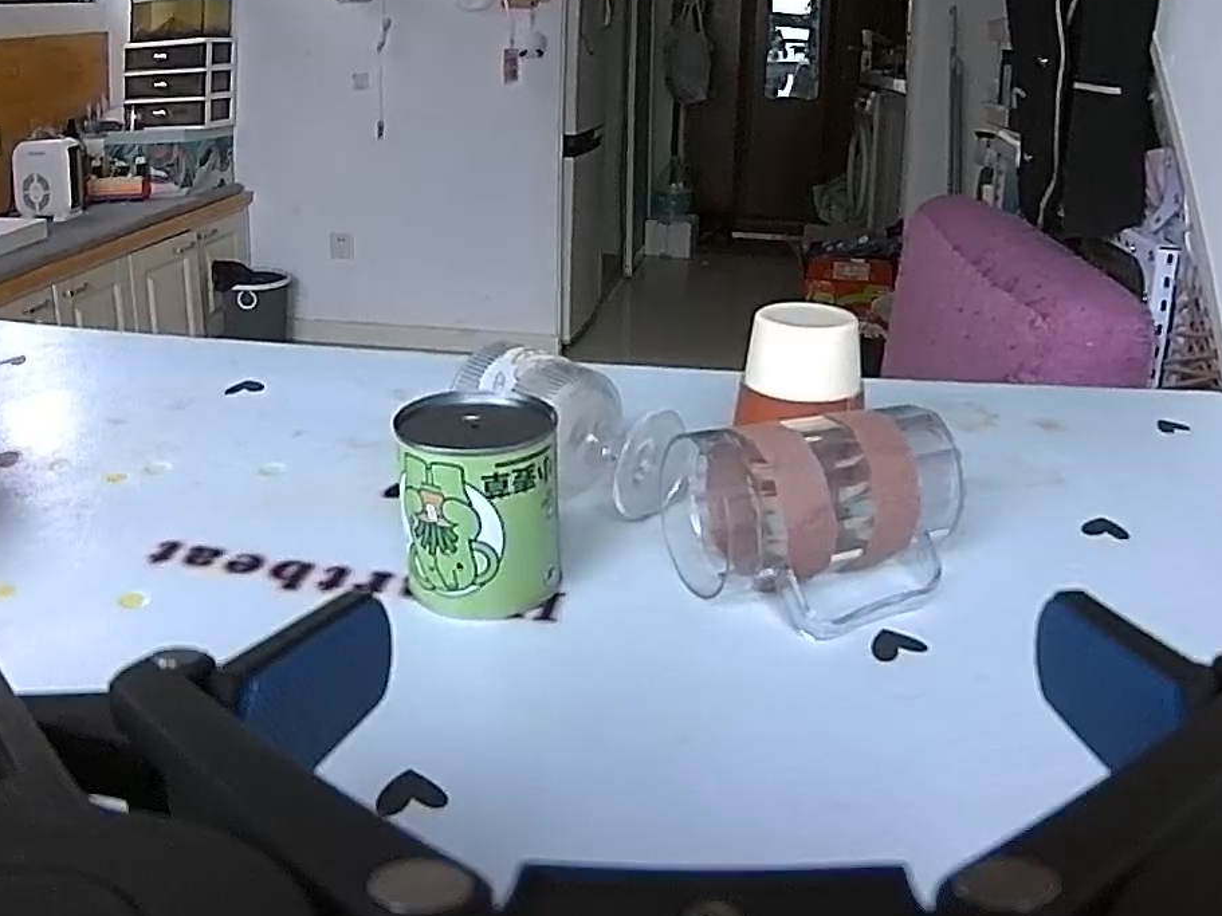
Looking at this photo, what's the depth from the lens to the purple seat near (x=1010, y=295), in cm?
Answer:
104.5 cm
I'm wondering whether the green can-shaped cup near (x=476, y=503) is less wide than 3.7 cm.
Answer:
No
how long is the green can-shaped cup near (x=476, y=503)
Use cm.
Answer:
10.1 cm
